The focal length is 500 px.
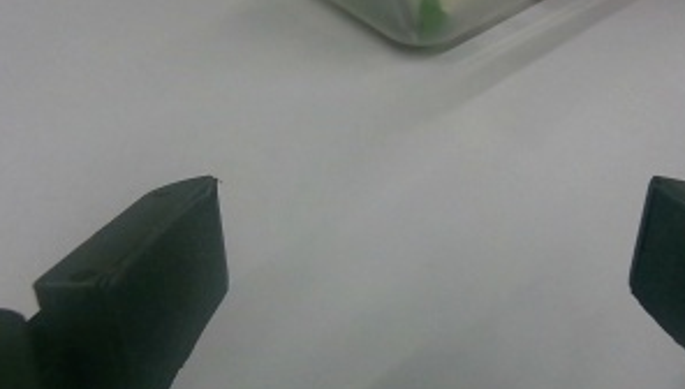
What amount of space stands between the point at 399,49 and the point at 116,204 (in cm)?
13.4

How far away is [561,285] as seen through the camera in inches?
5.55

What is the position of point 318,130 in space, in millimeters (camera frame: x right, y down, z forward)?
(-9, -25, 200)

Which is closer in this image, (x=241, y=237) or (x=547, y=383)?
(x=547, y=383)

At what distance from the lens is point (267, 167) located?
189mm

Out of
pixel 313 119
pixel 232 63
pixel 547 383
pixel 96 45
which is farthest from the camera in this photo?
pixel 96 45

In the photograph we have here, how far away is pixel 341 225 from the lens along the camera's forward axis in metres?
0.17

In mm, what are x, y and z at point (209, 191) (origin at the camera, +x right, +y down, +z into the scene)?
(-24, 0, 94)

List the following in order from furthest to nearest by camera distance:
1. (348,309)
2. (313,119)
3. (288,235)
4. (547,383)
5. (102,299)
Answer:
(313,119) → (288,235) → (348,309) → (547,383) → (102,299)

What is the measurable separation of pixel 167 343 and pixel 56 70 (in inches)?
8.42

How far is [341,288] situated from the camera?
15.0 cm

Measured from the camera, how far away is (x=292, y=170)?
18.7cm

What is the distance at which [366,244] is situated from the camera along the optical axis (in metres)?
0.16

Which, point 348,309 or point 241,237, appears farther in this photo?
point 241,237

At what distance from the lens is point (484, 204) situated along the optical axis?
0.17 metres

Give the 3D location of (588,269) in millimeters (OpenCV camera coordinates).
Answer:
(74, 23, 143)

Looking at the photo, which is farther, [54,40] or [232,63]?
[54,40]

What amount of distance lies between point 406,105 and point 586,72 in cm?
7.9

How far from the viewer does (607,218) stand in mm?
155

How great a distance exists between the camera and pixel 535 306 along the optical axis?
13.8cm

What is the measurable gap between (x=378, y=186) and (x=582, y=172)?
7.2 centimetres

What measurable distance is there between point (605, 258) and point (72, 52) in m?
0.25

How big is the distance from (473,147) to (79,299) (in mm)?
146
